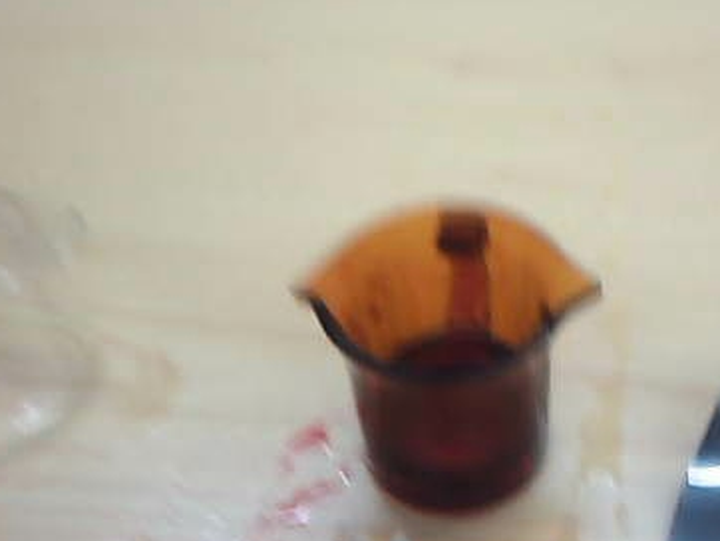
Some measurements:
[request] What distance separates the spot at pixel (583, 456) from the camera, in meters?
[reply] 0.242 meters.
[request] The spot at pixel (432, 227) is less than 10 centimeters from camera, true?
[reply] No.
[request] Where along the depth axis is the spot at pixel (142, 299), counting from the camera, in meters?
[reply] 0.312 meters.
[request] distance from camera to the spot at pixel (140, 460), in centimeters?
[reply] 26.2 centimeters.
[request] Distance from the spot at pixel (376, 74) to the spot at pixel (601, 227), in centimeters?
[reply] 14.2 centimeters.
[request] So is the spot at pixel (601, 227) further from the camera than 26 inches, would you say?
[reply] No.
